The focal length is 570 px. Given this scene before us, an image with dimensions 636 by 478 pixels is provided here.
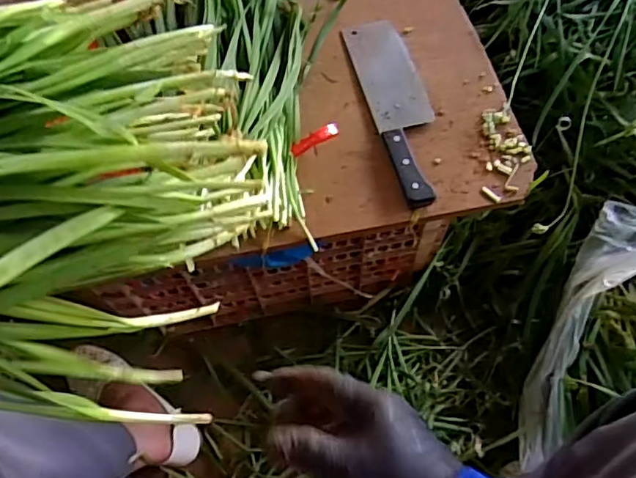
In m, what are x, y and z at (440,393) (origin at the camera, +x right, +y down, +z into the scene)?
(0.166, 0.209, 0.771)

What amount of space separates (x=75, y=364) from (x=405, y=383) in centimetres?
51.1

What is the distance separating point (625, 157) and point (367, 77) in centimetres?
41.0

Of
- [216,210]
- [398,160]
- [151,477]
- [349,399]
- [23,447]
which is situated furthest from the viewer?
[151,477]

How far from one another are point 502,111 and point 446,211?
0.140 meters

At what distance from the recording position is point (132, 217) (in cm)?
29.4

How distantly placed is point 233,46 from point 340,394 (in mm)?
413

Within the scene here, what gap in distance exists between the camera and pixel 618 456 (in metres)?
0.413

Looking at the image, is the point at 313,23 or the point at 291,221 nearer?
the point at 291,221

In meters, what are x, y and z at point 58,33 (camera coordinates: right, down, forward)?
(-0.145, -0.115, 0.318)

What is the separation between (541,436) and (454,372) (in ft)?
0.494

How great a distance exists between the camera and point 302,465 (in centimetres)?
34.3

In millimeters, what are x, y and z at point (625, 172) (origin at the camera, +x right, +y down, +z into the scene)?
(438, -94, 810)

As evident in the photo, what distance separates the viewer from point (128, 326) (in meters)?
0.384

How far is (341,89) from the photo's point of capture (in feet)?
2.180

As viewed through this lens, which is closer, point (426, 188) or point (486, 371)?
point (426, 188)

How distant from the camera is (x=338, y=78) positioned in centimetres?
67.2

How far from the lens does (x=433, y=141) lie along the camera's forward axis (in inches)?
24.93

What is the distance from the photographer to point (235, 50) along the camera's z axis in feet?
2.034

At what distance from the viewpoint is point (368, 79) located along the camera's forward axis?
0.662 meters

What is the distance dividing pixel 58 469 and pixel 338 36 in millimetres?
563

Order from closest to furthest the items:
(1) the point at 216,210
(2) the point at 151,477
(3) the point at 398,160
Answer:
1. (1) the point at 216,210
2. (3) the point at 398,160
3. (2) the point at 151,477

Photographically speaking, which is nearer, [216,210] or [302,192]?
[216,210]
